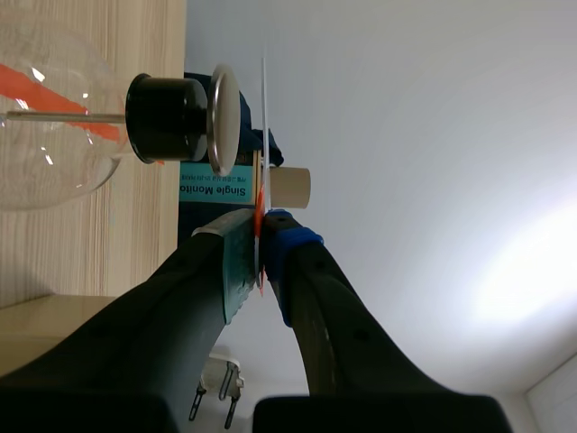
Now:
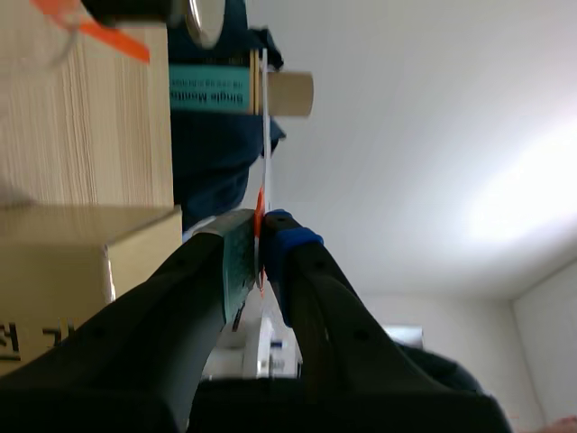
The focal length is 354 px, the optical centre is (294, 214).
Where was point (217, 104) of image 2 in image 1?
[222, 196]
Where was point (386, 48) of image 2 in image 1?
[376, 144]
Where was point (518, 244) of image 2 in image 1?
[522, 328]
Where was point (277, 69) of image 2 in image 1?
[277, 165]
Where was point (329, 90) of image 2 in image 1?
[325, 180]
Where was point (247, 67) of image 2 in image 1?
[250, 165]
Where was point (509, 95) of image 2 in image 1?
[493, 184]
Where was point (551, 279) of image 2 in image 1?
[563, 367]
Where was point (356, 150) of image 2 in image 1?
[352, 235]
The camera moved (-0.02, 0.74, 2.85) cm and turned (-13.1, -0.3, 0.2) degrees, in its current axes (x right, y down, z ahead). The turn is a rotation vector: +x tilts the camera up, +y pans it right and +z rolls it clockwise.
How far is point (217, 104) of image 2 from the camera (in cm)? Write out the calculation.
Same point in image 1: (222, 196)
Lens distortion: small
Corrected for the turn = (222, 196) rotated by (13.1, 0.3, -0.2) degrees = (221, 113)
Shift in y = 113 - 104 = 9 px, too small to triangulate
Estimated depth: about 55.5 cm
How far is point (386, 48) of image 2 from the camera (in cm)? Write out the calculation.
Same point in image 1: (376, 144)
Lens distortion: small
Corrected for the turn = (376, 144) rotated by (13.1, 0.3, -0.2) degrees = (384, 54)
Shift in y = 54 - 48 = 6 px, too small to triangulate
Estimated depth: about 93.8 cm
